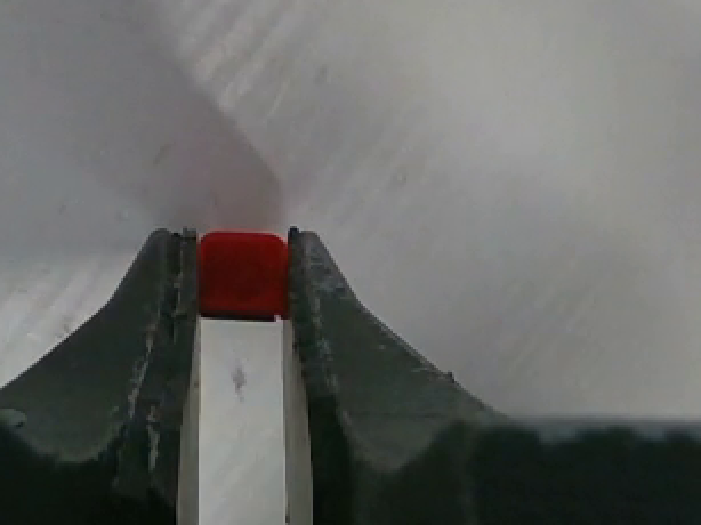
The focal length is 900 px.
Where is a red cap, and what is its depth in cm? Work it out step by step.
Pixel: (243, 263)
Edge pixels: (243, 233), (243, 318)
Span in the image = 318 - 233 = 85 px
Real span: about 1.2 cm
Distance from the camera = focal length * real span / span in the image = 900 * 1.2 / 85 = 12.7 cm
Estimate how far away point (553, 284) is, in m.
0.180
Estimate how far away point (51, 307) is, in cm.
15.2
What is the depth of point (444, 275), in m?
0.172
